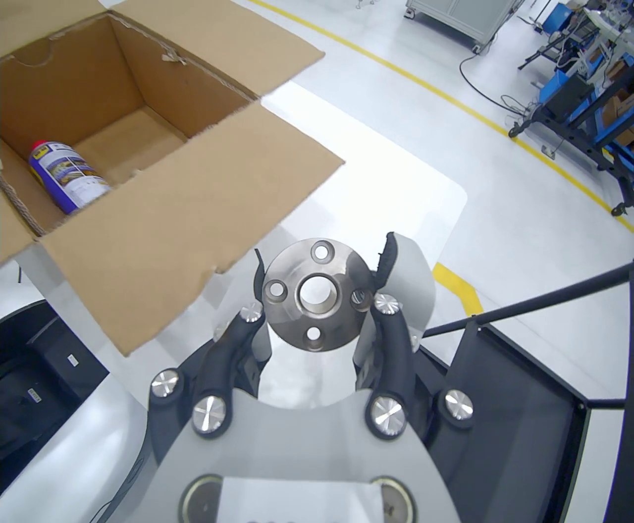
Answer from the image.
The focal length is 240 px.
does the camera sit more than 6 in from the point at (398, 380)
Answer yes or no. No.
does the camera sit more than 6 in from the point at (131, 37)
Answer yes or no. Yes.
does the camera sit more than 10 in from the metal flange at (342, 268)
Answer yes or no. No.
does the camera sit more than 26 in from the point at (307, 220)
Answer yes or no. No.
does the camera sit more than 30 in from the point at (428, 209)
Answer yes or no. No.
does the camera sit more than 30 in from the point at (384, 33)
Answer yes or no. Yes.
